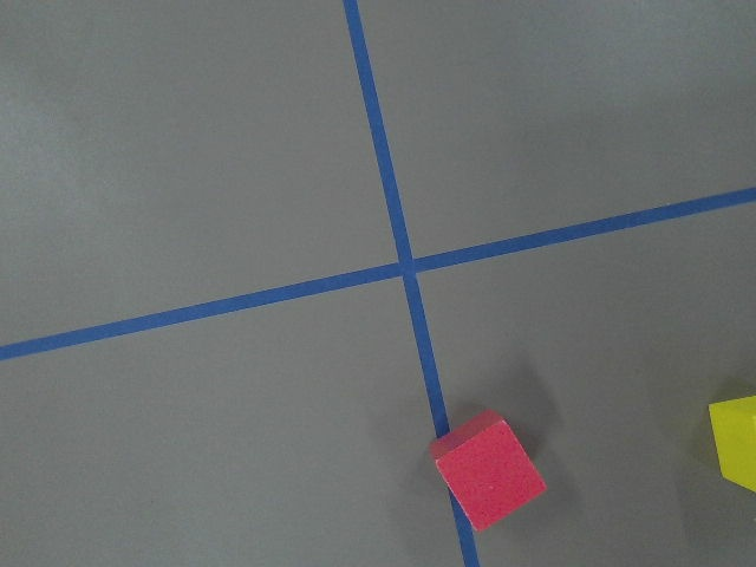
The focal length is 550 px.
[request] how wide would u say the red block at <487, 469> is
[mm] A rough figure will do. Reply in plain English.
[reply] Around 51 mm across.
